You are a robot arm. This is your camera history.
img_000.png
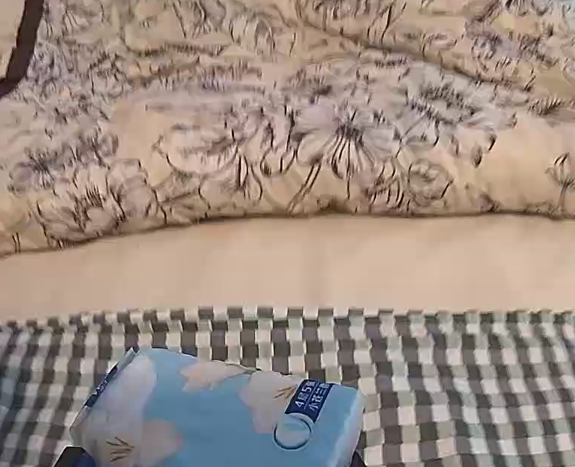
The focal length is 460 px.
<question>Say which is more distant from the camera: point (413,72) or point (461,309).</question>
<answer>point (413,72)</answer>
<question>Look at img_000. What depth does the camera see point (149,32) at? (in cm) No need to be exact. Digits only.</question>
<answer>61</answer>
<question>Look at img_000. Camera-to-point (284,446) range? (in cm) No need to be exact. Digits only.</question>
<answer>10</answer>
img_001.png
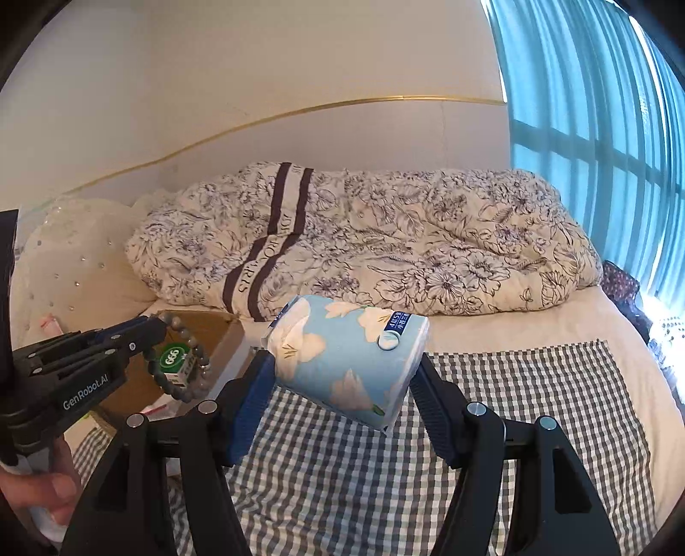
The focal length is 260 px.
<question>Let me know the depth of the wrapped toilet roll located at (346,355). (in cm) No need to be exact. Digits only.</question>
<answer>10</answer>
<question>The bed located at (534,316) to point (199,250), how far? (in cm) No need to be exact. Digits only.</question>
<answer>102</answer>
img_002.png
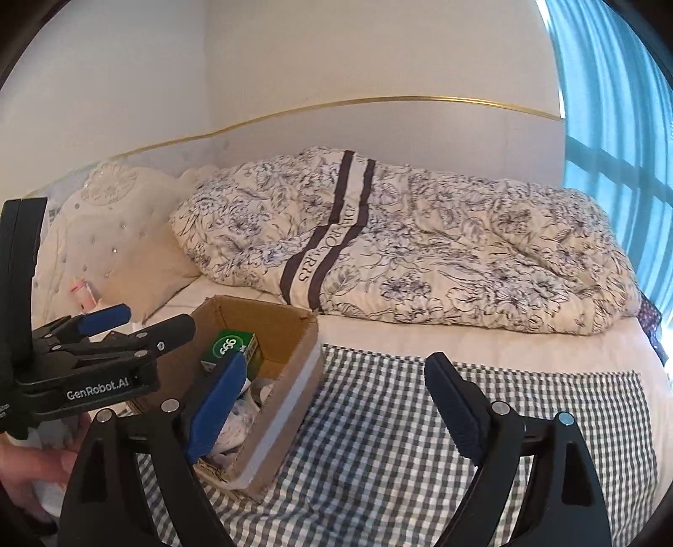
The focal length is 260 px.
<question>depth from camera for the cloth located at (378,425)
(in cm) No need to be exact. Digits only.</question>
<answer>36</answer>
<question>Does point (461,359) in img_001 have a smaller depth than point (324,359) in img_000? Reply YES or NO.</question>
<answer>NO</answer>
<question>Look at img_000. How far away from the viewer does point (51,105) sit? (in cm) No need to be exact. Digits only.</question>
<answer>53</answer>
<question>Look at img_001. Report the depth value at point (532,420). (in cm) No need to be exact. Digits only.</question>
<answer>29</answer>
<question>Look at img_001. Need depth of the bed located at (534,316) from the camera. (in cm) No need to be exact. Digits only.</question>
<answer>48</answer>
